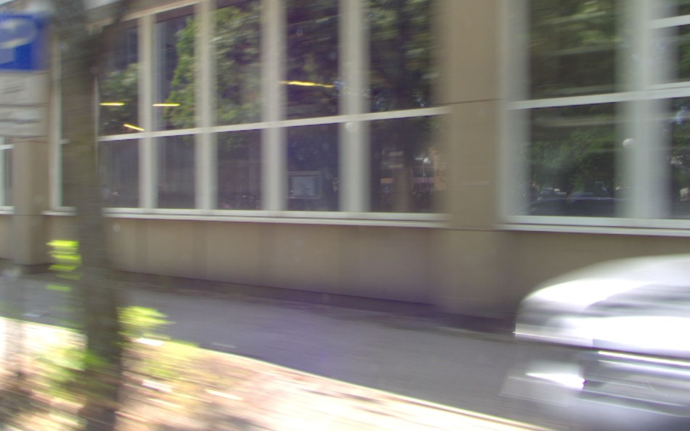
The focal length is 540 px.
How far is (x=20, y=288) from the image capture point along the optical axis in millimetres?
7581

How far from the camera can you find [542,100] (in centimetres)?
571

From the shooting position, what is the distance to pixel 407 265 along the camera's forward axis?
622 centimetres

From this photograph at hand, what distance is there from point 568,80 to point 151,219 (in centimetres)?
582

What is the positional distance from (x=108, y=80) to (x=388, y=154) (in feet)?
15.7

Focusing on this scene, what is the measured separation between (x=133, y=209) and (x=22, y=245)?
237cm

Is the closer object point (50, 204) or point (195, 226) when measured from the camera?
point (195, 226)

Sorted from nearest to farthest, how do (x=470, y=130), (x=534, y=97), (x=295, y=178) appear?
(x=470, y=130)
(x=534, y=97)
(x=295, y=178)

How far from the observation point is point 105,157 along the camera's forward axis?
3696 mm

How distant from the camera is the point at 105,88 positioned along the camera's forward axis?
3.72 meters

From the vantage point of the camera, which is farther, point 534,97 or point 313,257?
point 313,257

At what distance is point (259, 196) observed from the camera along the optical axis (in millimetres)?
8746

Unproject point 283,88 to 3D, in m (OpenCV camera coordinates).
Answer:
(-0.83, -1.64, 7.09)

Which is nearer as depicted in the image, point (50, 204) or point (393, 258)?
point (393, 258)

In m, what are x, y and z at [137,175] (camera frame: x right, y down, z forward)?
(-3.31, -0.61, 8.24)

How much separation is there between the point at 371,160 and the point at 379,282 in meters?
1.79

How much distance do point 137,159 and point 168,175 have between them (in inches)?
28.4

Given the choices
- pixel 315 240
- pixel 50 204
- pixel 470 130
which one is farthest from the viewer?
pixel 50 204

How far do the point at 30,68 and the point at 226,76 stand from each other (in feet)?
31.3

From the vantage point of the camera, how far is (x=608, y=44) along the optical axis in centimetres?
578

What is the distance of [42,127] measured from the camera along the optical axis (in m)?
3.68

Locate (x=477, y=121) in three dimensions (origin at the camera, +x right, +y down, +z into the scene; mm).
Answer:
(1298, -903, 5478)

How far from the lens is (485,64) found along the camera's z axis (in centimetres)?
542
